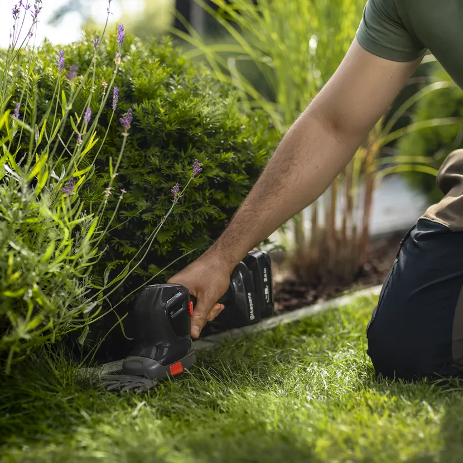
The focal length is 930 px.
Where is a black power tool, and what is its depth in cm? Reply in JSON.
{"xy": [175, 323], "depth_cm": 157.4}
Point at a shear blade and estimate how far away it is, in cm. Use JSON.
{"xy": [127, 382], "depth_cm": 156.5}
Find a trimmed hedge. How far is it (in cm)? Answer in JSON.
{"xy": [158, 154], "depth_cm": 178.2}
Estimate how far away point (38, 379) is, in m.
1.539
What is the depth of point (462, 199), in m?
1.814
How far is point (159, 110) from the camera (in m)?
1.775
